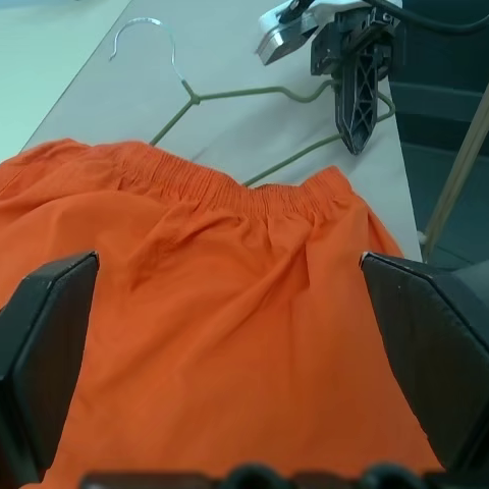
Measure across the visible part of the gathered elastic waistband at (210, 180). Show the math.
True span ≈ 17.6 cm
Opposite edges: (120, 169), (341, 197)
Span in the image = √((341 - 120)² + (197 - 169)²) = 223 px
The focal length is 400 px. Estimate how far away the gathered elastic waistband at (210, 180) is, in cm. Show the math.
Depth = focal length × true span / span in the image = 400 × 17.6 / 223 = 31.6 cm
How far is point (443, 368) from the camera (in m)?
0.071
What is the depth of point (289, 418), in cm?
22.4
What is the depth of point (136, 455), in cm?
21.9
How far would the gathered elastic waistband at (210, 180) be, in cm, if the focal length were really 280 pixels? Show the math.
Depth = focal length × true span / span in the image = 280 × 17.6 / 223 = 22.1 cm
